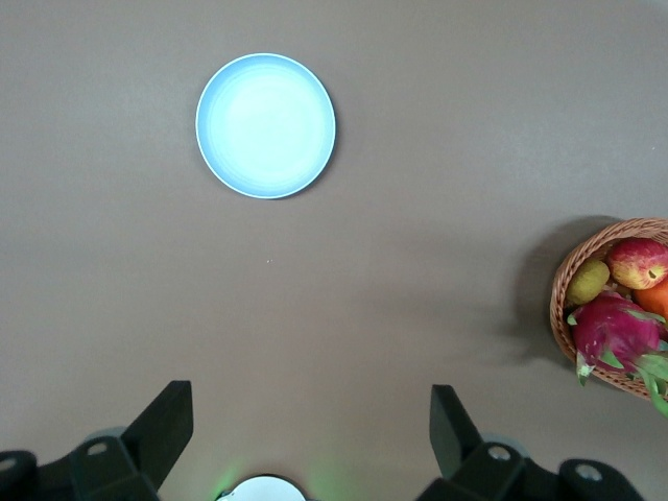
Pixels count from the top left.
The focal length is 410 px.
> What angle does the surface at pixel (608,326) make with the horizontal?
67°
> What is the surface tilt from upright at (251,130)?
88°
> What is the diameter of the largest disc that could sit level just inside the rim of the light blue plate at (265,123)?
18.4 cm
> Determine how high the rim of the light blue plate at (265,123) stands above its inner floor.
1.4 cm
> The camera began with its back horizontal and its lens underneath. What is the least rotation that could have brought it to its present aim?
11°
